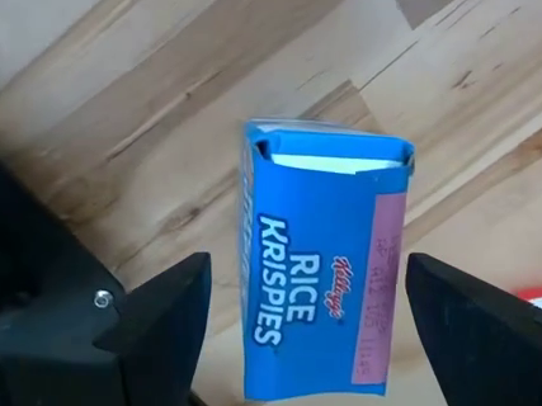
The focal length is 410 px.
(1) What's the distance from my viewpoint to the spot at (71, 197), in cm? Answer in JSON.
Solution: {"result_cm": 21}
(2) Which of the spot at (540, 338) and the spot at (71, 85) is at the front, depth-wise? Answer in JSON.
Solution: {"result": "spot at (540, 338)"}
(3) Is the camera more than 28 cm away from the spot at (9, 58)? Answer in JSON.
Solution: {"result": false}
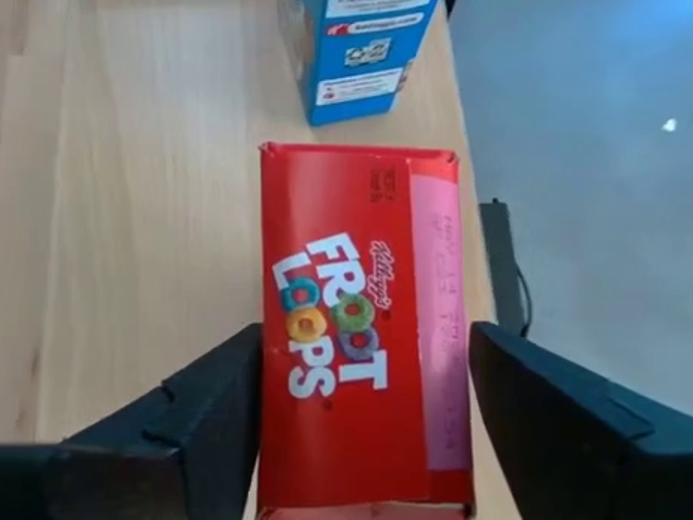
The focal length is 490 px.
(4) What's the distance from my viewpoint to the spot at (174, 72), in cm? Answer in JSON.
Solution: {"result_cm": 23}
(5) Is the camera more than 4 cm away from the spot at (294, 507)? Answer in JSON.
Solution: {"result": true}
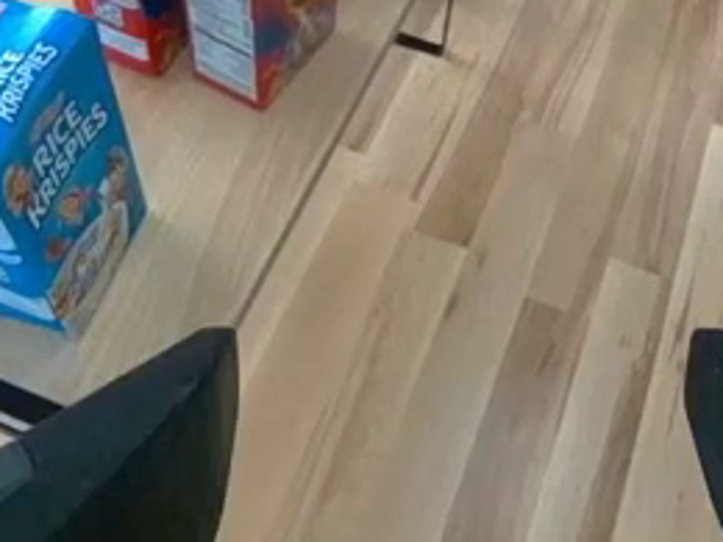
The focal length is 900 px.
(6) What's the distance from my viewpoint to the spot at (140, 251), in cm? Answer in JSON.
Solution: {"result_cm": 41}
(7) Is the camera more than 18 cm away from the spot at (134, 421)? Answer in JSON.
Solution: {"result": false}
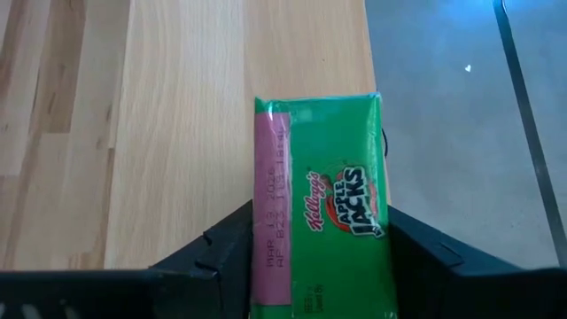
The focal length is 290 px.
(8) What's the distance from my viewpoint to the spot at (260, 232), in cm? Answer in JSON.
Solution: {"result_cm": 8}
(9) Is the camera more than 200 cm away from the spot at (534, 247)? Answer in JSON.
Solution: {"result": false}
